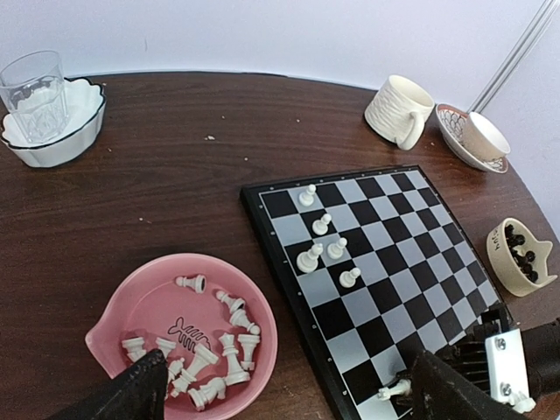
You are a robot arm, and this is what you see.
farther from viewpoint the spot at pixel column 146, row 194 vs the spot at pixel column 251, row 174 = the spot at pixel column 251, row 174
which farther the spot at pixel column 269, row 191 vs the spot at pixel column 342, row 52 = the spot at pixel column 342, row 52
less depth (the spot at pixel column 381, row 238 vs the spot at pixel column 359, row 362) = the spot at pixel column 359, row 362
